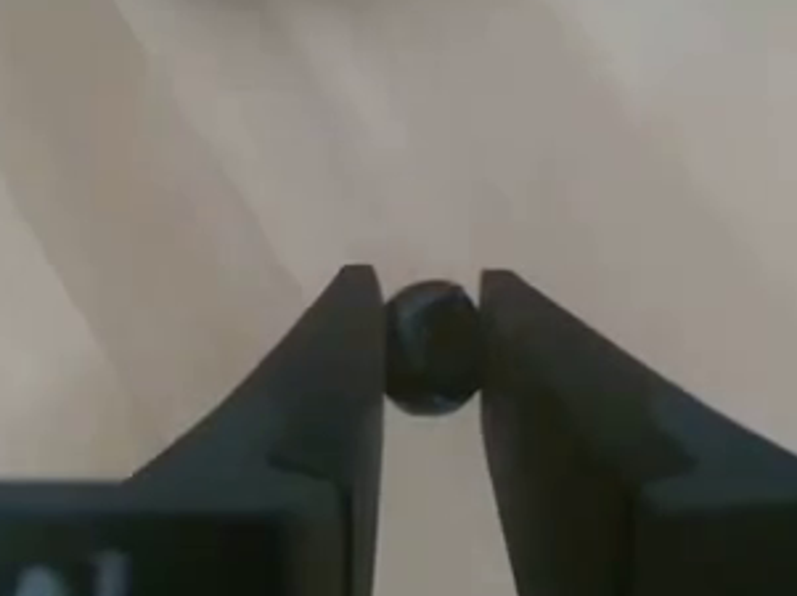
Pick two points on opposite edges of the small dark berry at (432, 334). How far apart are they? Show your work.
Physical span ≈ 1.5 cm
Endpoints: (432, 282), (432, 414)
Span in the image = 414 − 282 = 132 px
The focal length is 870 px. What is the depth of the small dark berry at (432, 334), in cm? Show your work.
Distance = focal length × physical span / span in the image = 870 × 1.5 / 132 = 9.9 cm
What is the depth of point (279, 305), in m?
0.203
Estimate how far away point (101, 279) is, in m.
0.207
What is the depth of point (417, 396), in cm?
9.9
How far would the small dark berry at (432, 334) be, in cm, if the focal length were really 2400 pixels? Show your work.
Distance = focal length × physical span / span in the image = 2400 × 1.5 / 132 = 27.3 cm
